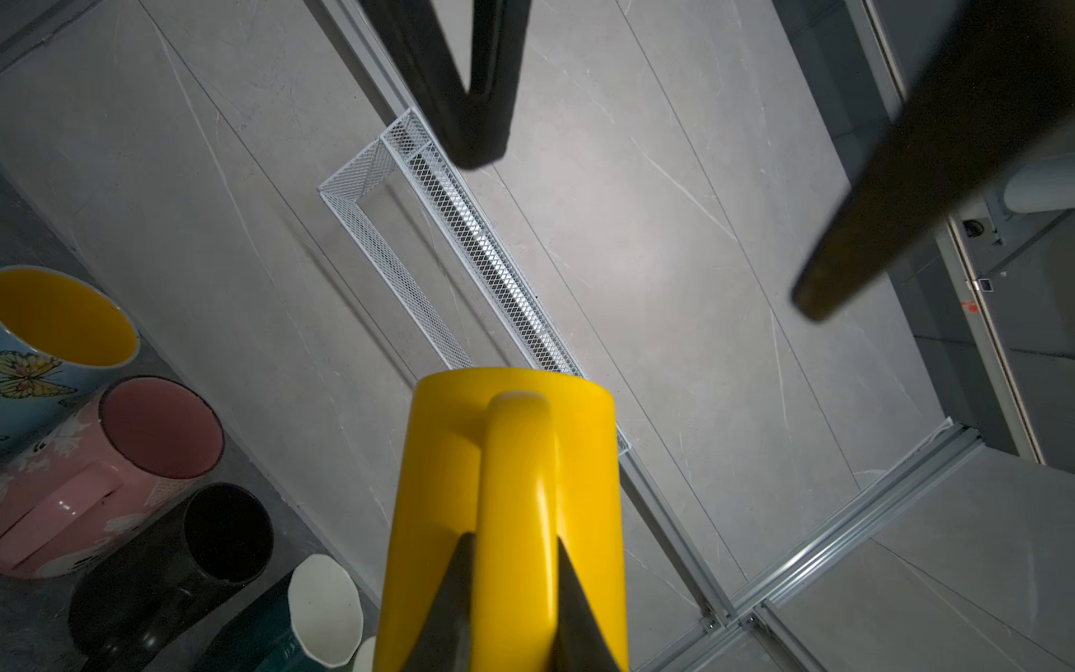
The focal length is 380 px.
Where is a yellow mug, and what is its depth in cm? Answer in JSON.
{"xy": [509, 477], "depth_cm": 7.3}
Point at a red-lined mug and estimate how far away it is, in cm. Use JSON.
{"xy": [125, 430], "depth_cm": 29.9}
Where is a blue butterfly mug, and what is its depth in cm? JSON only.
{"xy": [69, 337], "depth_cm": 29.6}
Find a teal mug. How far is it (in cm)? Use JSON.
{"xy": [293, 628], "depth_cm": 28.2}
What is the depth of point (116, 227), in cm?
47.3
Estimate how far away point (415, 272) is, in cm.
52.8
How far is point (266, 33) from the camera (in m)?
0.471
